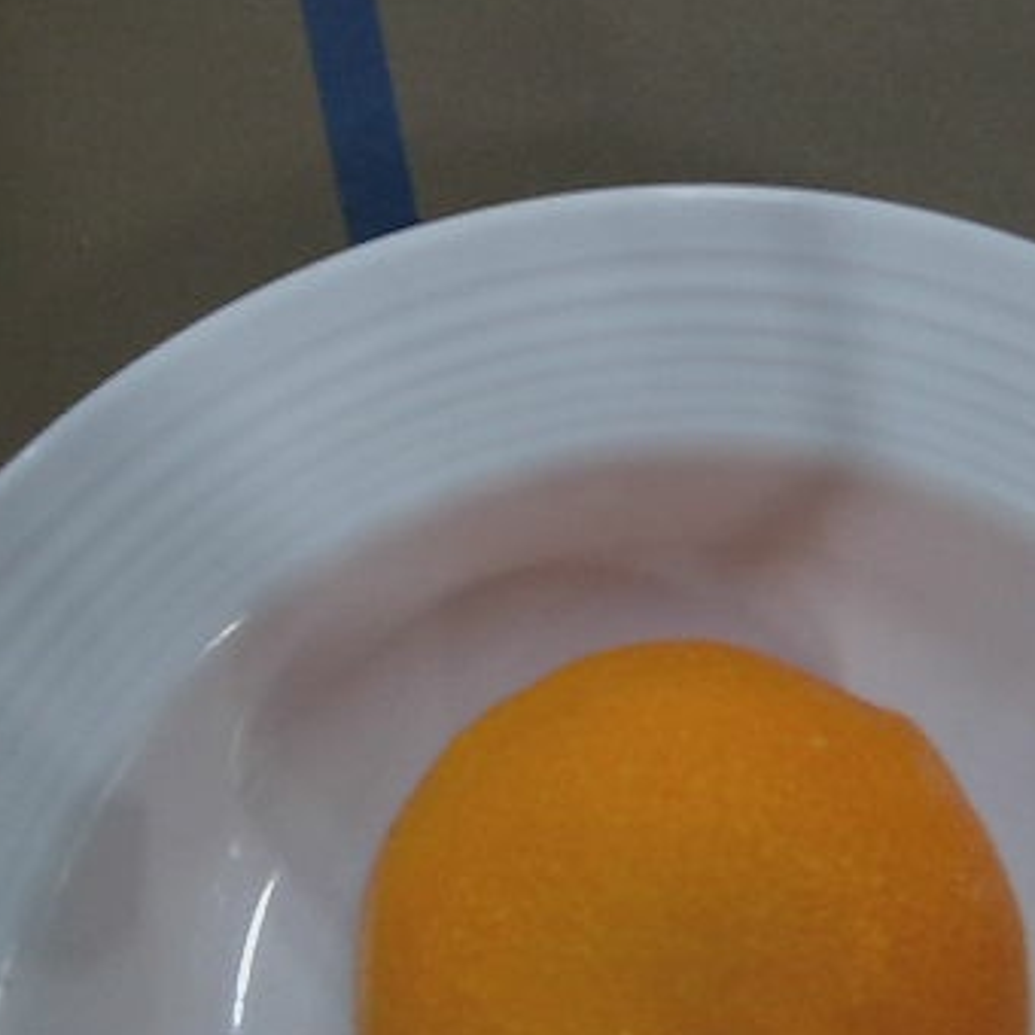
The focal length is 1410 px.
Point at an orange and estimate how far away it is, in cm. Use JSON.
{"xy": [692, 884], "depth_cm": 14.5}
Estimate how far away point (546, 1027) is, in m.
0.144
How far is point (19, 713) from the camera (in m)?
0.160
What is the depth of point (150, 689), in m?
0.163
